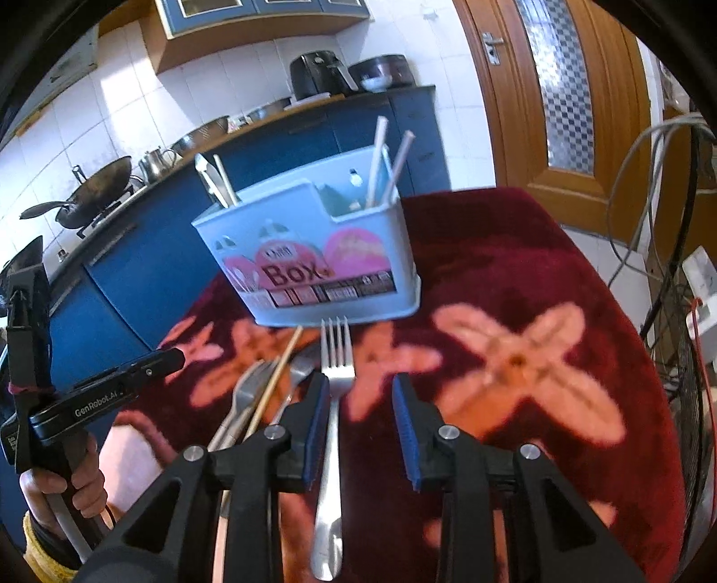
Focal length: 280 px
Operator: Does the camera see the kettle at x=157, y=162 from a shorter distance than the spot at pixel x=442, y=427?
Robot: no
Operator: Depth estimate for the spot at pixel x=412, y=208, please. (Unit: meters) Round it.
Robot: 0.42 m
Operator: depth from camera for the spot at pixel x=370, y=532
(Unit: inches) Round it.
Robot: 5 in
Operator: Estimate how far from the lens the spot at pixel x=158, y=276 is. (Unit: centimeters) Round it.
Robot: 56 cm
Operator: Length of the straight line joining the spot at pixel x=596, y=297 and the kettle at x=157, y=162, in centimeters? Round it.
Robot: 123 cm
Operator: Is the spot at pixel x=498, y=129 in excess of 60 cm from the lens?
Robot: yes
